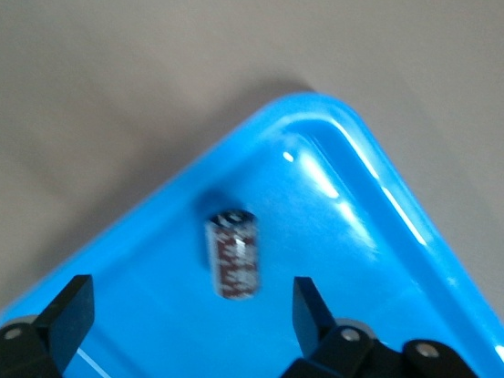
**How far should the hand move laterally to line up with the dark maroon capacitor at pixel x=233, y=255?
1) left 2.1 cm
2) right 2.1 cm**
2

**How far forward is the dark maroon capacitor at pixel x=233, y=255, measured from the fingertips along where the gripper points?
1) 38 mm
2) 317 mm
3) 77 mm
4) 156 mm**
1

